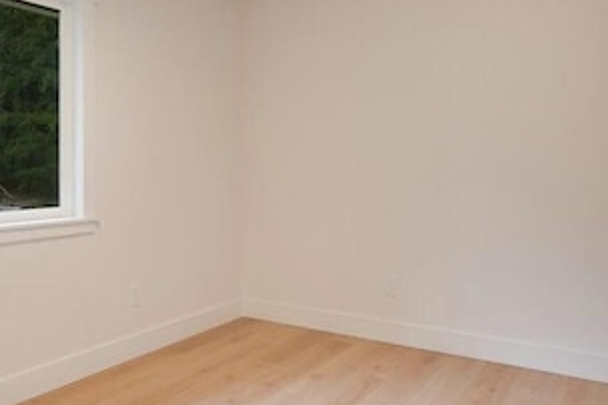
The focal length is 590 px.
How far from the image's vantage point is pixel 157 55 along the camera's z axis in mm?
3675

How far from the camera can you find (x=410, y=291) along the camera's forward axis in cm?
404

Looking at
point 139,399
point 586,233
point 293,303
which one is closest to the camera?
point 139,399

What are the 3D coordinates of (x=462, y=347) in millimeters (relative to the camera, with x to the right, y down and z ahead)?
(949, 887, 3889)

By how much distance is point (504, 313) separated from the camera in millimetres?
3778

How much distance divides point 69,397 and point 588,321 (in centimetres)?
284

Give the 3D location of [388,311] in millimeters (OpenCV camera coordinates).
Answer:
(536, 720, 4122)

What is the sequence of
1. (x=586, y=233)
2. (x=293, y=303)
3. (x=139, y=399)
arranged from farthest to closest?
(x=293, y=303), (x=586, y=233), (x=139, y=399)

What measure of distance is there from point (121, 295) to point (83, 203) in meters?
0.63

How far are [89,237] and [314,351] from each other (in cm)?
159

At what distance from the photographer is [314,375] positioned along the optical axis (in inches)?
135

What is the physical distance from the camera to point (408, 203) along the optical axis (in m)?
4.02

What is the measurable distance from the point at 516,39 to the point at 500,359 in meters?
1.91

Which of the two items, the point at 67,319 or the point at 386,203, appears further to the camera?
the point at 386,203

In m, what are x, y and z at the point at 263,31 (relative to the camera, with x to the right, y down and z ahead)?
(-0.32, -1.31, 4.44)

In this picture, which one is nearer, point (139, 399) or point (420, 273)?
point (139, 399)

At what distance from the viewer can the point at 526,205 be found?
3690 millimetres

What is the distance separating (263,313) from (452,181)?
1.72 metres

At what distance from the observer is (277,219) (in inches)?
178

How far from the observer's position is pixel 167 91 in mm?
3785

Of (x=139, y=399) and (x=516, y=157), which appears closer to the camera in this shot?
(x=139, y=399)

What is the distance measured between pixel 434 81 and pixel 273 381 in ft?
6.89

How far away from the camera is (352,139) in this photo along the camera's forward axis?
4.18 meters
